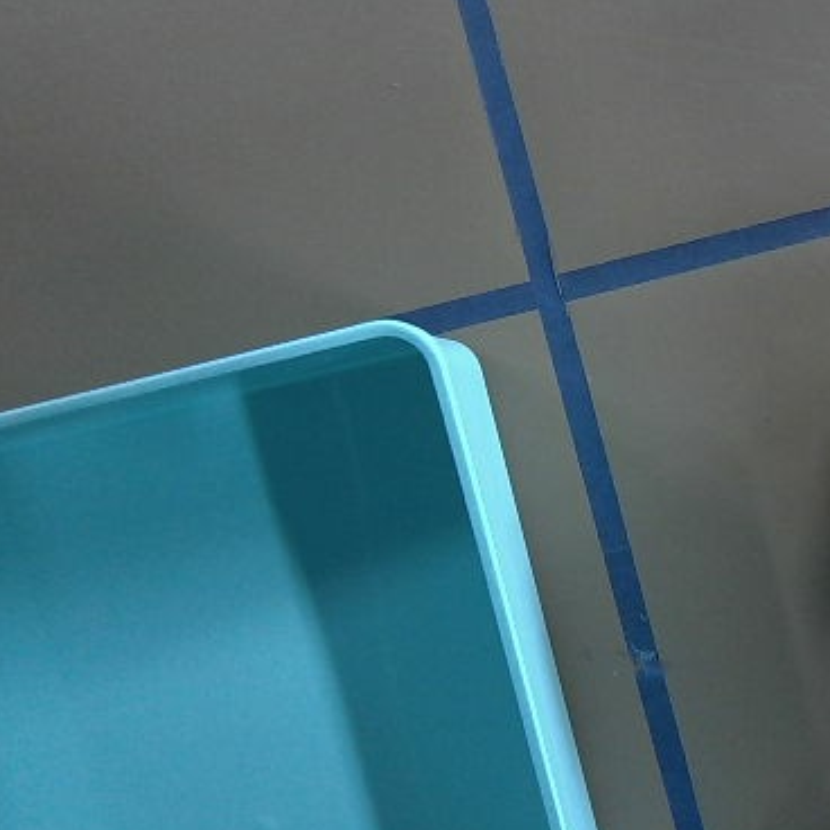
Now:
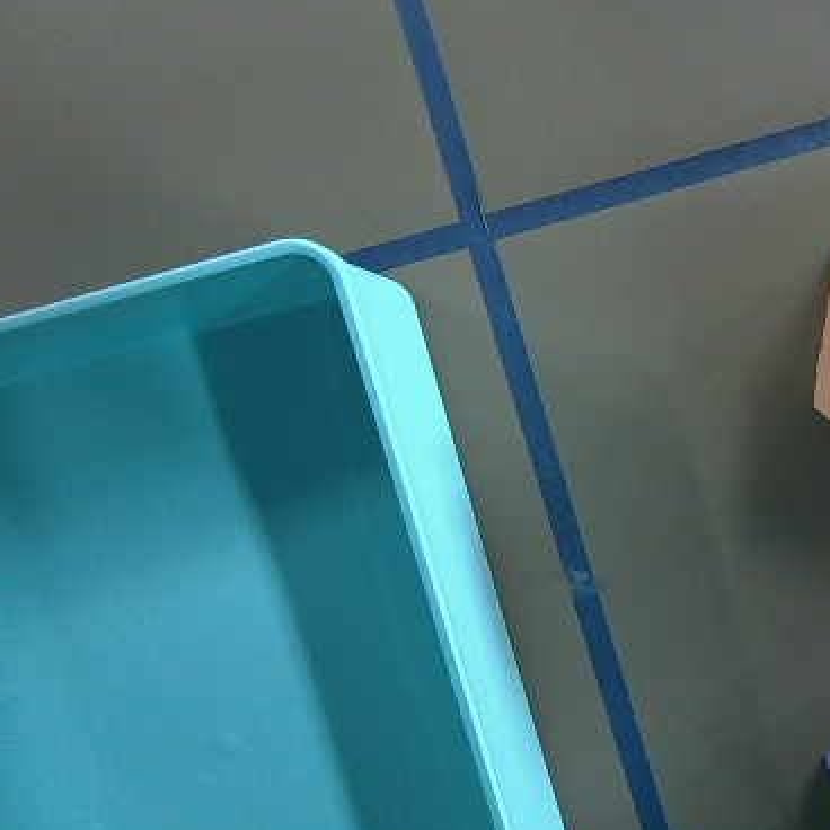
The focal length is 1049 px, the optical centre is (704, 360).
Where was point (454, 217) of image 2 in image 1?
[524, 276]
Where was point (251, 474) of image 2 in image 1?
[299, 543]
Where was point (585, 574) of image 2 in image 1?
[650, 653]
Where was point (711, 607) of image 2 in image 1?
[781, 691]
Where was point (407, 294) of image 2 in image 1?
[476, 361]
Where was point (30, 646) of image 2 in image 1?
[54, 721]
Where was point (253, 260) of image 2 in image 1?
[345, 342]
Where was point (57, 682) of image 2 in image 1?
[82, 759]
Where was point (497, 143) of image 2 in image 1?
[573, 199]
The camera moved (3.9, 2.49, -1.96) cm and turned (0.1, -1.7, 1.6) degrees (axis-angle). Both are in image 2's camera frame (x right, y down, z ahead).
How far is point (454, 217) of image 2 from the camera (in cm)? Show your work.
Match in image 1: (524, 276)
Lens distortion: small
Corrected for the turn = (524, 276) rotated by (-0.1, 1.7, -1.6) degrees = (554, 283)
Shift in x = 554 - 454 = 100 px
Pixels from centre = 554 - 704 = -150 px
Depth = (focal length * move right - pixels from centre * move ahead) / shift = (1049 * 3.9 - (-150) * (-1.96)) / 100 = (4091.1 - 294) / 100 = 3797.1 / 100 = 38.0 cm
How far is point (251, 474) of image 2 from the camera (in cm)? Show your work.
Match in image 1: (299, 543)
Lens distortion: small
Corrected for the turn = (299, 543) rotated by (-0.1, 1.7, -1.6) degrees = (339, 554)
Shift in x = 339 - 251 = 88 px
Pixels from centre = 339 - 704 = -365 px
Depth = (focal length * move right - pixels from centre * move ahead) / shift = (1049 * 3.9 - (-365) * (-1.96)) / 88 = (4091.1 - 715.4) / 88 = 3375.7 / 88 = 38.4 cm
